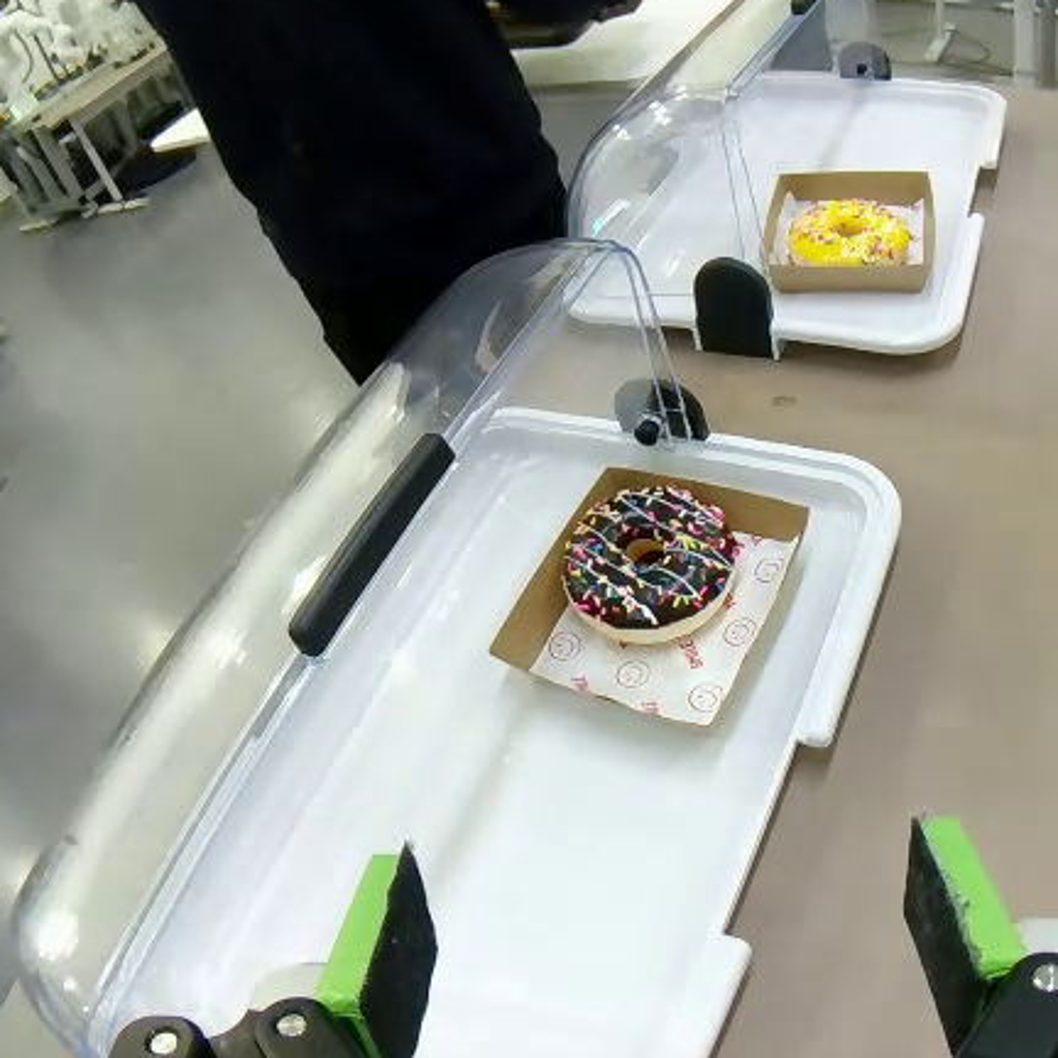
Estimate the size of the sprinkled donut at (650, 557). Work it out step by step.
True size ≈ 9.2 cm
Opposite edges: (612, 638), (685, 491)
Apparent size = sqrt((685 - 612)^2 + (638 - 491)^2) = 164 px
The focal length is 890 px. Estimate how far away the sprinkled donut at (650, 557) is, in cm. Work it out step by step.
Distance = focal length * true size / apparent size = 890 * 9.2 / 164 = 49.9 cm
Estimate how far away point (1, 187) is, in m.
3.884
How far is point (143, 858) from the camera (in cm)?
27.1
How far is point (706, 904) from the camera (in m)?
0.381
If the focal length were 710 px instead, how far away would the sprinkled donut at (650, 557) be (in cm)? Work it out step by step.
Distance = focal length * true size / apparent size = 710 * 9.2 / 164 = 39.8 cm
